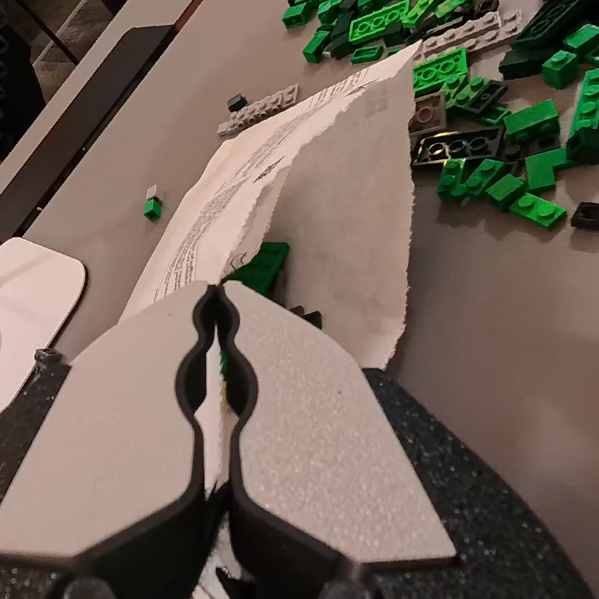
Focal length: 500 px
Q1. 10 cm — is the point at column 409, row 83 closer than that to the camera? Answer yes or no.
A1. no

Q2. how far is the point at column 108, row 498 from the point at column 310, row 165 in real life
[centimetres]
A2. 12.9 cm

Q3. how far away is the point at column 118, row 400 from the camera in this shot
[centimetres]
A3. 8.3 cm

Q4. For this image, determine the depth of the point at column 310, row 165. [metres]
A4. 0.169 m

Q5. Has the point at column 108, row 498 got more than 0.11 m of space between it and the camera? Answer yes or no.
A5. no

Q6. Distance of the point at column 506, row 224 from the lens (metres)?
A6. 0.200 m

